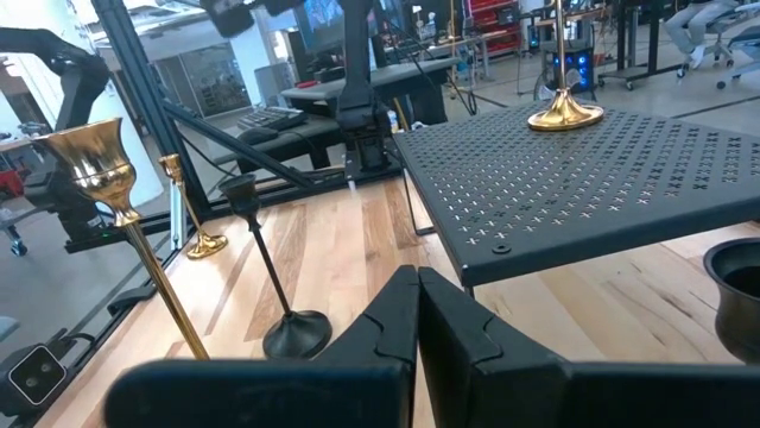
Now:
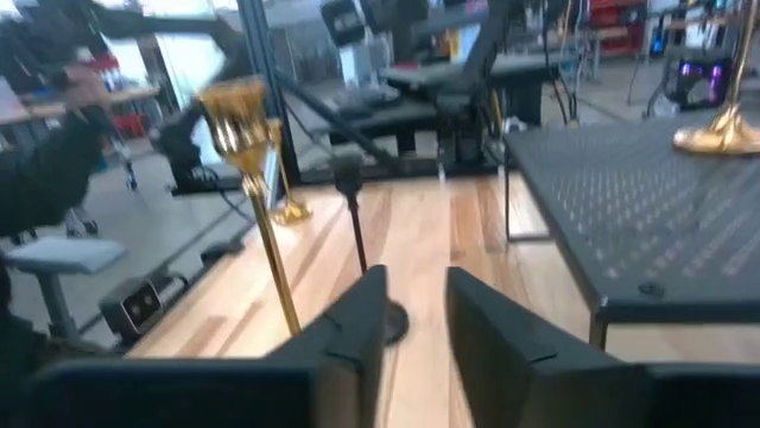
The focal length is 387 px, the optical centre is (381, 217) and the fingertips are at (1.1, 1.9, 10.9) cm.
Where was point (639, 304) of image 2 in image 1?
[491, 263]
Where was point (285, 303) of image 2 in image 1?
[192, 340]
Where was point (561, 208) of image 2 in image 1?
[436, 196]
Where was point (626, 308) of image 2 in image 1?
[482, 269]
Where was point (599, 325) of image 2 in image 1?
[465, 289]
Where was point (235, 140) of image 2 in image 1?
[97, 177]
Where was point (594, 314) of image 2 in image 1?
[461, 281]
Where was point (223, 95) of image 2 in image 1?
[73, 133]
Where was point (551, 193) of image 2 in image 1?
[429, 184]
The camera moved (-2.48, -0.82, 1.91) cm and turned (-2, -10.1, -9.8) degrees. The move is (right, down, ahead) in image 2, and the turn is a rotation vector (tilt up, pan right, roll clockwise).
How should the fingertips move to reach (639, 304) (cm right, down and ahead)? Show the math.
Same point in image 1: (491, 263)
Lens distortion: small
Without the rotation = (491, 263) rotated by (2, 10.1, 9.8) degrees = (559, 277)
Shift in x = 559 - 639 = -80 px
Pixels from centre = 559 - 381 = 178 px
Depth = (focal length · move right - pixels from centre · move ahead) / shift = (387 · (-2.48) - 178 · 1.91) / (-80) = (-959.76 - 339.98) / (-80) = -1299.74 / (-80) = 16.2 cm
Right of the camera = (x - centre x) · depth / focal length = (639 - 381) · 16.2 / 387 = 10.8 cm
Down from the camera = (y - centre y) · depth / focal length = (304 - 217) · 16.2 / 387 = 3.6 cm
Offset = (right, down, depth) - fingertips = (10.8, 3.6, 16.2) - (1.1, 1.9, 10.9) = (9.7, 1.7, 5.3) cm
Would closing now pinch that exact spot? no
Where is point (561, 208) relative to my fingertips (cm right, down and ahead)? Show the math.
Same point in image 1: (436, 196)
Lens distortion: small
Without the rotation = (436, 196) rotated by (2, 10.1, 9.8) degrees = (512, 197)
Shift in x = 512 - 561 = -49 px
Pixels from centre = 512 - 381 = 131 px
Depth = (focal length · move right - pixels from centre · move ahead) / shift = (387 · (-2.48) - 131 · 1.91) / (-49) = (-959.76 - 250.21) / (-49) = -1209.97 / (-49) = 24.7 cm
Right of the camera = (x - centre x) · depth / focal length = (561 - 381) · 24.7 / 387 = 11.5 cm
Down from the camera = (y - centre y) · depth / focal length = (208 - 217) · 24.7 / 387 = -0.6 cm
Offset = (right, down, depth) - fingertips = (11.5, -0.6, 24.7) - (1.1, 1.9, 10.9) = (10.4, -2.5, 13.8) cm
Would closing now pinch that exact spot? no
